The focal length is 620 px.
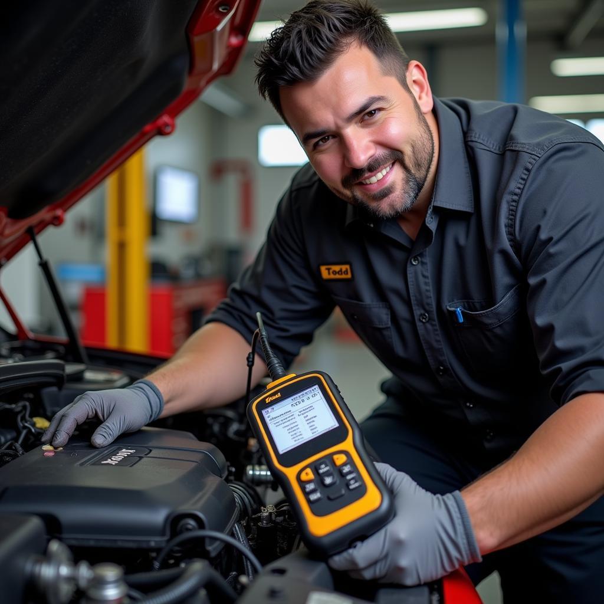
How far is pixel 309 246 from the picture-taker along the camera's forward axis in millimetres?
1352

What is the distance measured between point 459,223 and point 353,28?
396 millimetres

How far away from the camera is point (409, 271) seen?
1.18 metres

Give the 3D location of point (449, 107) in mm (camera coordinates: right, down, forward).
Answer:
(311, -409, 1310)

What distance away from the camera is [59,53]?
0.80 metres

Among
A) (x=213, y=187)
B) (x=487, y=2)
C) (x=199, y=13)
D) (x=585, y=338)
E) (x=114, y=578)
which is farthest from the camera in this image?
(x=213, y=187)

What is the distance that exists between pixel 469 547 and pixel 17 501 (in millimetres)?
522

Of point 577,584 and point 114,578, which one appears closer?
point 114,578

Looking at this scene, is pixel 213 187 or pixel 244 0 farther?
pixel 213 187

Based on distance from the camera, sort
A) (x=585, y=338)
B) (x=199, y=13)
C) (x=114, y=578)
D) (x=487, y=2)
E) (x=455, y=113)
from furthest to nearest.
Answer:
1. (x=487, y=2)
2. (x=455, y=113)
3. (x=199, y=13)
4. (x=585, y=338)
5. (x=114, y=578)

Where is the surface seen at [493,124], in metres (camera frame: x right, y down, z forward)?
(0.37, -0.34, 1.19)

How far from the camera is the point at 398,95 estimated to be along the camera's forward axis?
3.65 feet

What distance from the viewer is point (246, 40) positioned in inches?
51.7

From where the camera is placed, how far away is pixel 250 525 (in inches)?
33.9

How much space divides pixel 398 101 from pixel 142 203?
3.64m

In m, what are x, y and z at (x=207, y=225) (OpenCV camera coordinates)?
(-1.49, -1.20, 9.81)

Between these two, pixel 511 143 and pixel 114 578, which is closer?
pixel 114 578

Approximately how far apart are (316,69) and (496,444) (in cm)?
77

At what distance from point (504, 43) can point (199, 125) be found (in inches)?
231

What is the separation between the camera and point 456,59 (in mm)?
8203

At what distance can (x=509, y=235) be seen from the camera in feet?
3.40

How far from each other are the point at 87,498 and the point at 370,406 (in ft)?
11.4

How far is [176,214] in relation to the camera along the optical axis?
8.26 m
